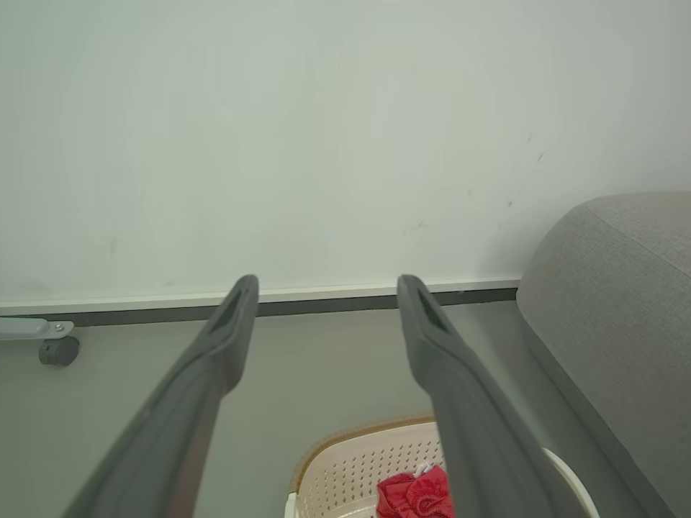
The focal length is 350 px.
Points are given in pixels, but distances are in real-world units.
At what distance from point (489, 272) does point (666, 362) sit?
392 mm

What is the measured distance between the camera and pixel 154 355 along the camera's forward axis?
0.629 metres

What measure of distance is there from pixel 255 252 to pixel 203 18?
36.6 cm

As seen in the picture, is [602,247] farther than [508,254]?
No

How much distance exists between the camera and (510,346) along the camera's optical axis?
2.329ft

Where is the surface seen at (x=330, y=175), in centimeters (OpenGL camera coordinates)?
(-2.4, 14.2, -59.7)

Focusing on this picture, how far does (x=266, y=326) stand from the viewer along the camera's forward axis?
0.717 metres

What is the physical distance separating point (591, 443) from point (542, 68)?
603mm

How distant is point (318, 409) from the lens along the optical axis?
1.886ft

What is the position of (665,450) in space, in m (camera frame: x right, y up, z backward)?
(0.373, -0.222, -0.388)

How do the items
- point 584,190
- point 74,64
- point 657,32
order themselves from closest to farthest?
point 74,64
point 657,32
point 584,190

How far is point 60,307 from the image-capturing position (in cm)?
62.0

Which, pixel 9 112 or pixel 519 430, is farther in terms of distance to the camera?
pixel 9 112

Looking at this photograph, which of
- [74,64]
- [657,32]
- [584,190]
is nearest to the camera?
[74,64]

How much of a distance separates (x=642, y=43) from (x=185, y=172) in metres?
0.768

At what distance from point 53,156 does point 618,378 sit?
868 mm

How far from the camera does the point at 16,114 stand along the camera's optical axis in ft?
1.515

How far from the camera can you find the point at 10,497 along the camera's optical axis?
40.9cm

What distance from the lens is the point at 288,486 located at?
46.8 centimetres

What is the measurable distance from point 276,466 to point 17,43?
69.2 centimetres

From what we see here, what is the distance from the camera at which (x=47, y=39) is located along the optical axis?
0.428 metres

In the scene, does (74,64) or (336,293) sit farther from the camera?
(336,293)

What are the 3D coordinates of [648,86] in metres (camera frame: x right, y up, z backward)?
(0.522, 0.298, -0.603)
